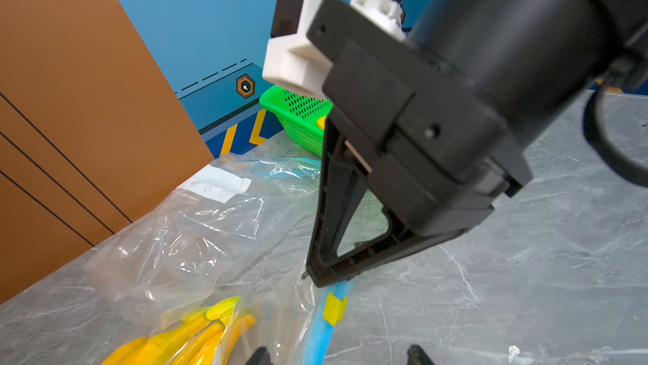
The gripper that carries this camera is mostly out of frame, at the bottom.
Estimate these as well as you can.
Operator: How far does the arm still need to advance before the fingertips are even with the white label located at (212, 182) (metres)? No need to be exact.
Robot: To be level with the white label located at (212, 182), the gripper must still advance 0.32 m.
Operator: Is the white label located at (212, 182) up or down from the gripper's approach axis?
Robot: In the gripper frame, pointing straight at the white label located at (212, 182) requires the gripper to move down.
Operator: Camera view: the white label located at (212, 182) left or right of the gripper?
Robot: For alignment with the white label located at (212, 182), the direction of travel is left.
